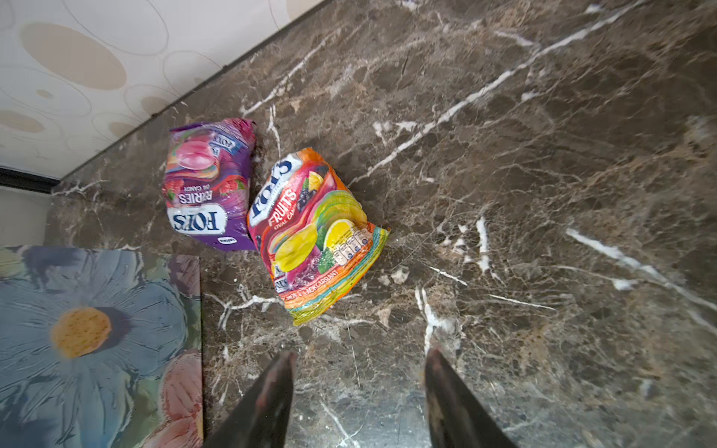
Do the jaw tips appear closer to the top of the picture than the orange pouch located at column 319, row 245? No.
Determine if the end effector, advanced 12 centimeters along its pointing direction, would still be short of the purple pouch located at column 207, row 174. Yes.
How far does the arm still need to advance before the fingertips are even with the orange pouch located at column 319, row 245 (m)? 0.112 meters ahead.
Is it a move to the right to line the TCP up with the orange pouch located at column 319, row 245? No.
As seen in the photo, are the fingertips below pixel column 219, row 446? No.
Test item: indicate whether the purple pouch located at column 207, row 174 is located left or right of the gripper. That's left.
